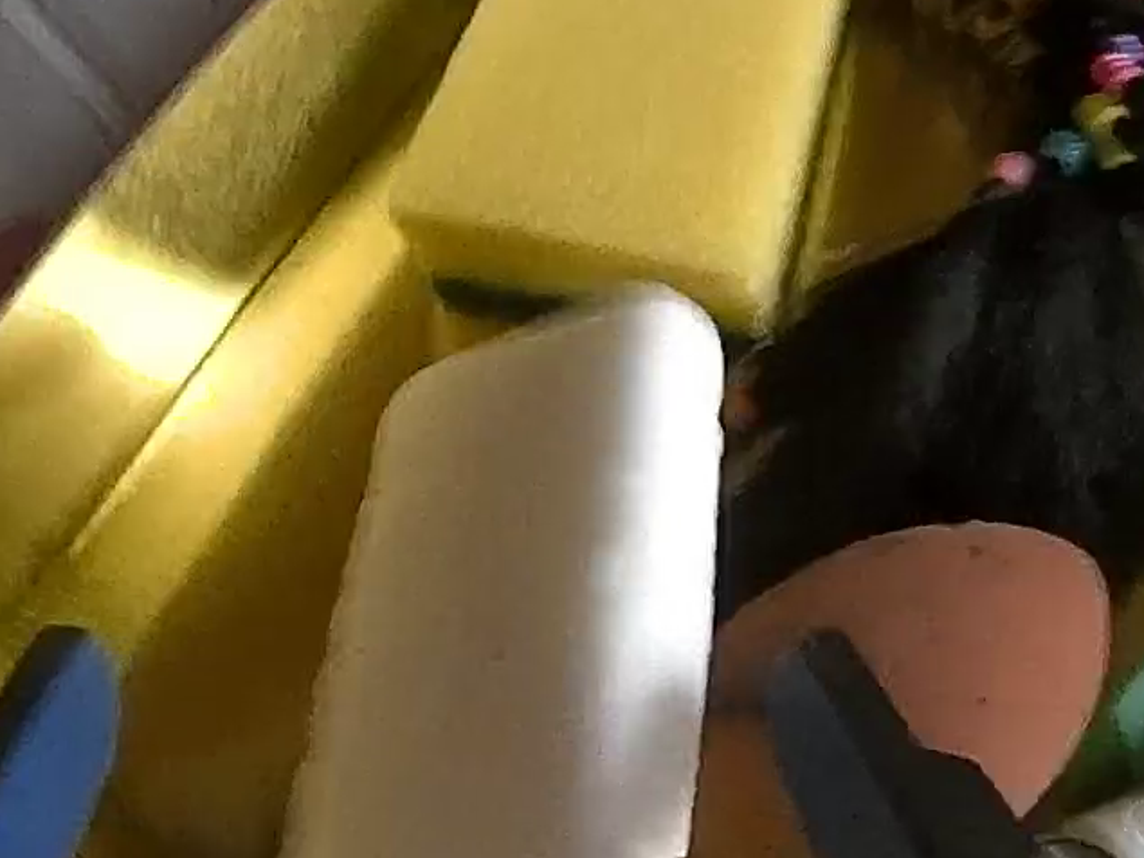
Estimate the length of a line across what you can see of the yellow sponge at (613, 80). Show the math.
Physical size ≈ 7.2 cm
Edges: (452, 53), (827, 117)
Size in pixels = √((827 − 452)² + (117 − 53)²) = 380 px
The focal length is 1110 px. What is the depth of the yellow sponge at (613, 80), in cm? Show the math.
Depth = focal length × physical size / size in pixels = 1110 × 7.2 / 380 = 21.0 cm
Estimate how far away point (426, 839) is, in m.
0.133
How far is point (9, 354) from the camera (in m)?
0.175
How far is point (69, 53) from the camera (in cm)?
29.5
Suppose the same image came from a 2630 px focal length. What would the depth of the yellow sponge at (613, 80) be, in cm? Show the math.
Depth = focal length × physical size / size in pixels = 2630 × 7.2 / 380 = 49.8 cm
